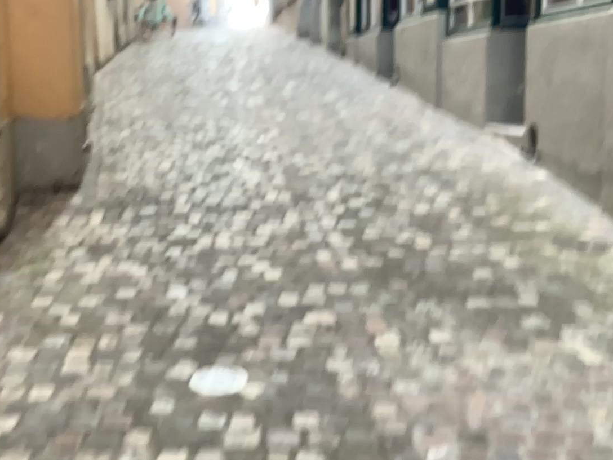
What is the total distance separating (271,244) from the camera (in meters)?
4.55

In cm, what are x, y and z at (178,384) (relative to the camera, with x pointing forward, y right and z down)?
(305, -43, 52)

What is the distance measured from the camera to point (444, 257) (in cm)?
441

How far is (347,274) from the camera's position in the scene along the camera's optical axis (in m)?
4.18

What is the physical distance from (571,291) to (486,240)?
721 mm

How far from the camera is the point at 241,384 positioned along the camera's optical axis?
10.1 feet

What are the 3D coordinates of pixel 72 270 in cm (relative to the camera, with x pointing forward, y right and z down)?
(413, -107, 19)

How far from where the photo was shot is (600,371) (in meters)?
3.24

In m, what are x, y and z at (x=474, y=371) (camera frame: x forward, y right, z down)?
(3.23, 0.58, 0.49)

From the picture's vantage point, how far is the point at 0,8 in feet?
15.3

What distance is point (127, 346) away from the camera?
3.32m

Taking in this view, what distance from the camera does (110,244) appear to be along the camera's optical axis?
14.8 ft

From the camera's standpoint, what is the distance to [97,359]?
126 inches
